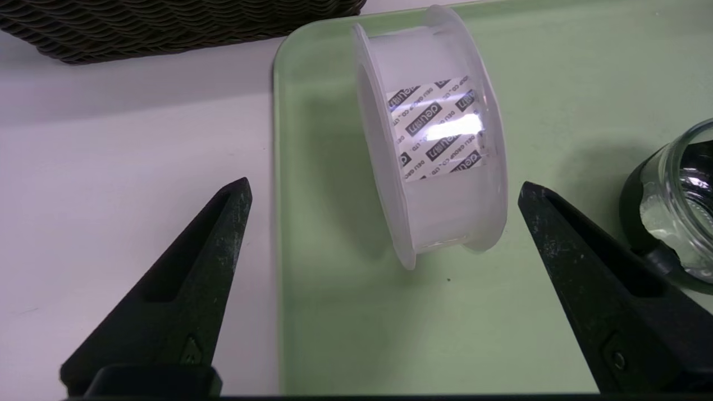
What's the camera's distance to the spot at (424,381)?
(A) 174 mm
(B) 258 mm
A
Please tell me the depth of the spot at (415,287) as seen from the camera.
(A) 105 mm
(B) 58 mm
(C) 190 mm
C
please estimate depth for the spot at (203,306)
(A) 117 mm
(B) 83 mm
B
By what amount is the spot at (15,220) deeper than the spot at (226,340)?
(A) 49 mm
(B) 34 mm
B
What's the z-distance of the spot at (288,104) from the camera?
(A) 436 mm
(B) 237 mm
B
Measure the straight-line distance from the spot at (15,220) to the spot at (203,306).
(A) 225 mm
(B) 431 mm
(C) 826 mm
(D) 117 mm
A
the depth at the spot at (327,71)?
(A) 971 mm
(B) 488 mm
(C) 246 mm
C
